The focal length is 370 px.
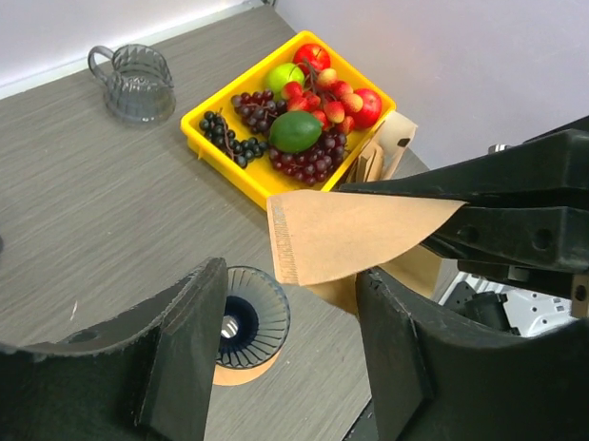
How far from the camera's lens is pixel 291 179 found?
0.663 m

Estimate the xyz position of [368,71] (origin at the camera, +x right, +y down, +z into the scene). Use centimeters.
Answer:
(16.5, -33.1, 82.5)

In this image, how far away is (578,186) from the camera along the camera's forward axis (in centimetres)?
13.1

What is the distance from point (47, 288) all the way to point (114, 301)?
8.3cm

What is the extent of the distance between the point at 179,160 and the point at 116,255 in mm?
184

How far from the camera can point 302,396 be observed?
0.527m

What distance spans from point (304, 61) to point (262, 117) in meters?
0.162

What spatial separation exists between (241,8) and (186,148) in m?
0.405

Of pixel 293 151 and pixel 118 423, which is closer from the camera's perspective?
pixel 118 423

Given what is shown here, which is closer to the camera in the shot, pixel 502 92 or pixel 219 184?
pixel 219 184

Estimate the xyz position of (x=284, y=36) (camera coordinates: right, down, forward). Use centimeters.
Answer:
(-2.3, -40.9, 82.4)

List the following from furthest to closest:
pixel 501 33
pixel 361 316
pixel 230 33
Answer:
pixel 230 33, pixel 501 33, pixel 361 316

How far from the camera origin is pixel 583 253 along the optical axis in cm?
12.9

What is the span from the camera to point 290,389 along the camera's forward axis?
0.526m

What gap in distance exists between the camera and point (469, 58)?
0.671 meters

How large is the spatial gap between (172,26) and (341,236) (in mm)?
728

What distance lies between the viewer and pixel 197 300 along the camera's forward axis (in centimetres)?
10.2

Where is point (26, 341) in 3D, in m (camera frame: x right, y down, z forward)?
(-0.322, 0.145, 0.447)

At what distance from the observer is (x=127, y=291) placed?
0.507m

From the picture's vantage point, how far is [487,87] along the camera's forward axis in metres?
0.677

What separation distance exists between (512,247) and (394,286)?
67 millimetres

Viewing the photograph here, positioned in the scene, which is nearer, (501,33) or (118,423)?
(118,423)

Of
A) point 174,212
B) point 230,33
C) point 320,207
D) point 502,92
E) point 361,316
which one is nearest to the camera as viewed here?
point 361,316
